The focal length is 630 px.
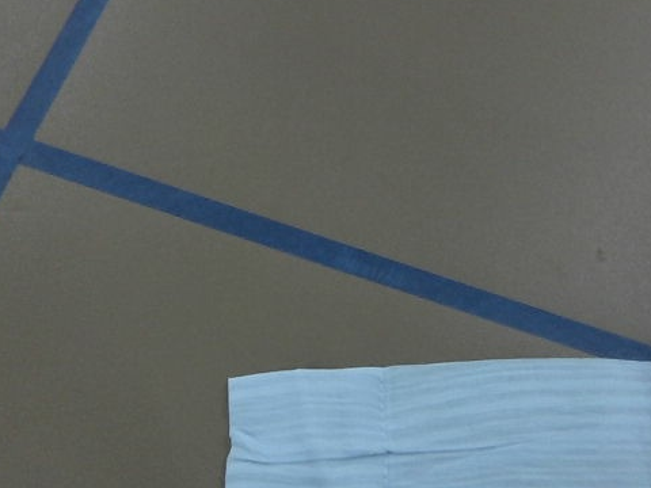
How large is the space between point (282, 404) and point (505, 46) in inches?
6.51

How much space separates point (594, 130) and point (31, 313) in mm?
209

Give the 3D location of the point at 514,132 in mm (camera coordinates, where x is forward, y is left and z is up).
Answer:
(239, -71, 42)

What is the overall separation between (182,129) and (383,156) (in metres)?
0.071

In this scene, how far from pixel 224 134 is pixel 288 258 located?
51 mm

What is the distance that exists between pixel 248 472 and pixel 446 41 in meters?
0.177

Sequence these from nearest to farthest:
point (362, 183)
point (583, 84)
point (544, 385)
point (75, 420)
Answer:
point (75, 420), point (544, 385), point (362, 183), point (583, 84)

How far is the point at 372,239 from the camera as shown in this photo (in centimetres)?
21.5

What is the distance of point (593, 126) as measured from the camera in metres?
0.245

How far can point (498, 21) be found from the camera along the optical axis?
259 mm

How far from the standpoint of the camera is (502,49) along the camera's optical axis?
25.4 centimetres

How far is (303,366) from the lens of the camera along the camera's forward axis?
0.195m

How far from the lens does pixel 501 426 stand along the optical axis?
0.195 meters

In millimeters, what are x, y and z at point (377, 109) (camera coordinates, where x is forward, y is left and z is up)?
(235, -19, 49)

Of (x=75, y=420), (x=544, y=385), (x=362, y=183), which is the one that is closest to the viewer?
(x=75, y=420)

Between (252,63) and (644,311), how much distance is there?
164mm

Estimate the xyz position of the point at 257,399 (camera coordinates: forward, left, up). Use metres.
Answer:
(0.188, 0.021, -0.047)

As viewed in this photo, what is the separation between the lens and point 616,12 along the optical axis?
269mm

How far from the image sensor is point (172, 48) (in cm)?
23.4

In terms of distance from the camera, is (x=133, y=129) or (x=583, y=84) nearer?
(x=133, y=129)

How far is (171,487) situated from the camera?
0.176 m

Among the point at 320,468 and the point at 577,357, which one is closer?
the point at 320,468

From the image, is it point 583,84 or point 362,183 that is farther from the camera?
point 583,84
